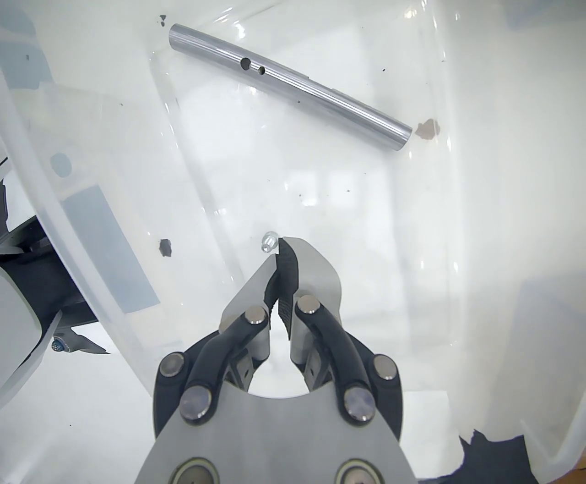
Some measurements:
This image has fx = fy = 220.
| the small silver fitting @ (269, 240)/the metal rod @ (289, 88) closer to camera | The metal rod. |
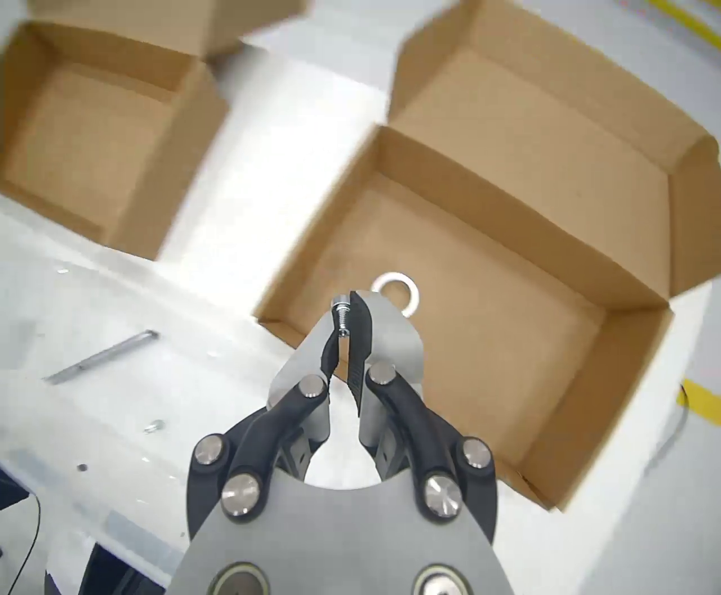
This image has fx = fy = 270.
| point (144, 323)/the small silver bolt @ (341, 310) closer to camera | The small silver bolt @ (341, 310). |
